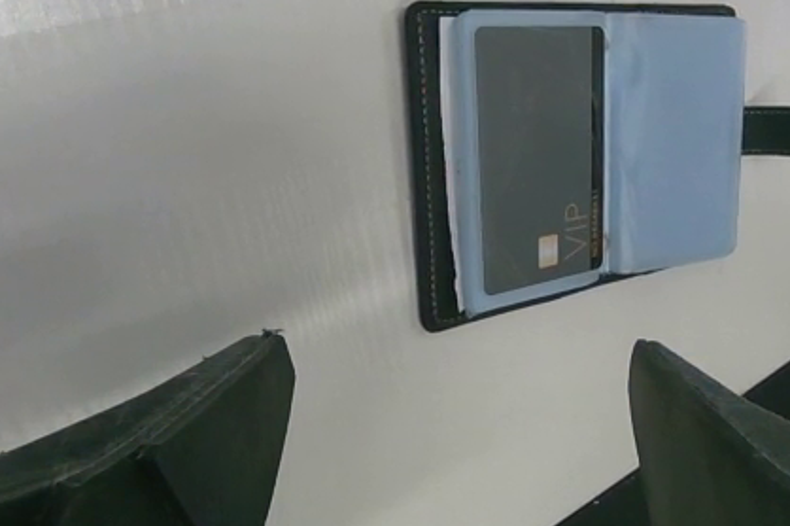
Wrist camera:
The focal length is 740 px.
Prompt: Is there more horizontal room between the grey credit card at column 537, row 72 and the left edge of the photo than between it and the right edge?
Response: yes

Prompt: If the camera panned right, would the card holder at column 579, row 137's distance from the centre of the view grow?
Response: no

